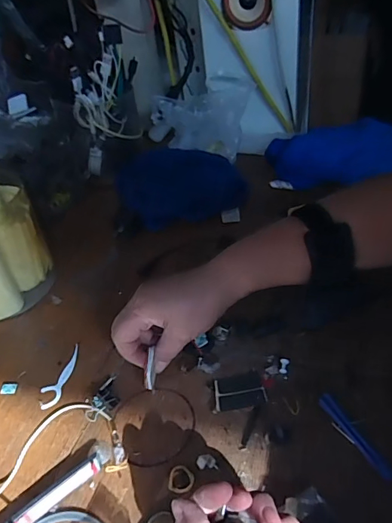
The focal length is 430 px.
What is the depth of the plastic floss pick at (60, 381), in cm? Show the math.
Endpoints: (78, 344), (41, 409)
Physical size ≈ 7.4 cm
Size in pixels = √((78 − 41)² + (409 − 344)²) = 75 px
Depth = focal length × physical size ÷ size in pixels = 430 × 7.4 ÷ 75 = 42.4 cm
